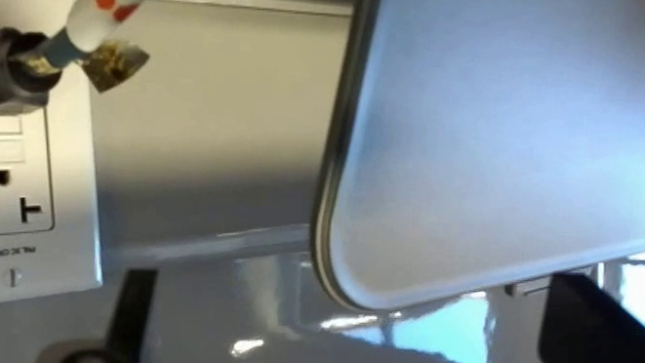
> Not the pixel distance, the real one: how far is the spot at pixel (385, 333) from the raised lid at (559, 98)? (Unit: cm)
18.2 centimeters
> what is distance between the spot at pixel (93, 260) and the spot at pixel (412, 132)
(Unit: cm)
13.8 centimeters
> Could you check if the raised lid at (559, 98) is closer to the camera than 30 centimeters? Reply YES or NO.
YES
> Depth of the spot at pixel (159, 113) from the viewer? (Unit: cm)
28.0 centimeters
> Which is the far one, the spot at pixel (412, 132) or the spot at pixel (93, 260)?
The spot at pixel (93, 260)
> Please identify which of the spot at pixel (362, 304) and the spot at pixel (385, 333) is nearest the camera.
The spot at pixel (362, 304)
